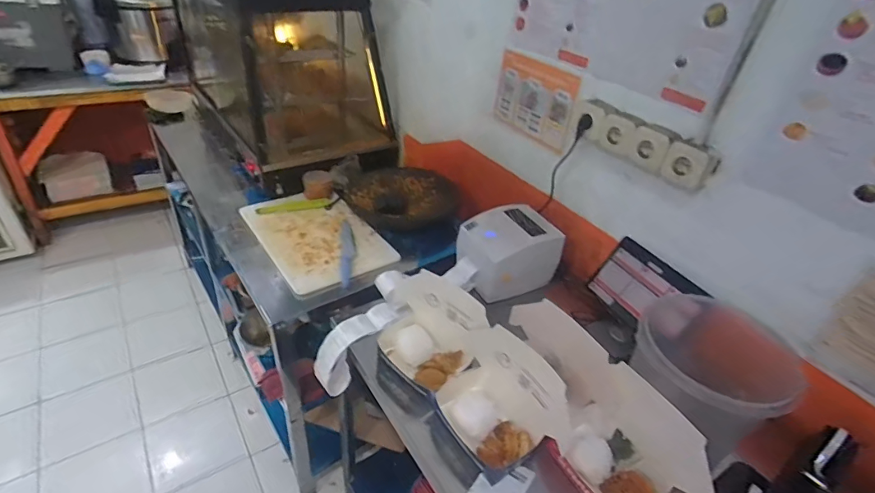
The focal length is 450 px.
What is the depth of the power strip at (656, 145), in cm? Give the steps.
Edge pixels: (575, 111), (713, 173)
Real span ≈ 32.1 cm
Span in pixels = sqrt((713 - 575)^2 + (173 - 111)^2) = 151 px
Distance = focal length * real span / span in pixels = 450 * 32.1 / 151 = 95.7 cm
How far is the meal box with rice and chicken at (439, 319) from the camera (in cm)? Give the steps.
Edge pixels: (431, 272), (431, 392)
Real span ≈ 24.4 cm
Span in pixels = 392 - 272 = 120 px
Distance = focal length * real span / span in pixels = 450 * 24.4 / 120 = 91.5 cm
